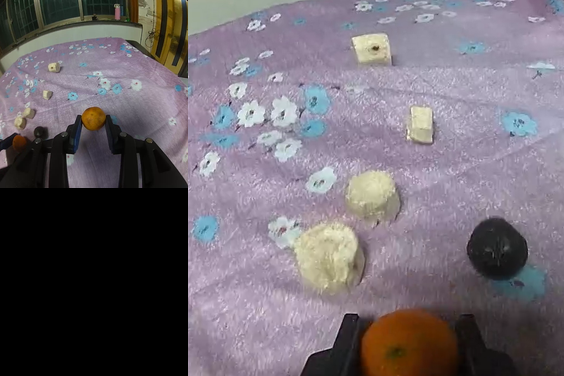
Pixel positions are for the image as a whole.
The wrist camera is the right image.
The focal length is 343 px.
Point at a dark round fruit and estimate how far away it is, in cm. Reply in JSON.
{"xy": [497, 256], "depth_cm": 12.5}
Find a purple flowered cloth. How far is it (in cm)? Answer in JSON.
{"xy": [523, 171], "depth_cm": 17.0}
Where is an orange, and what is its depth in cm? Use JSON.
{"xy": [410, 366], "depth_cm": 9.1}
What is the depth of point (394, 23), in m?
0.311
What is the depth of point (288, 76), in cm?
24.4
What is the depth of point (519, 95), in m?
0.209
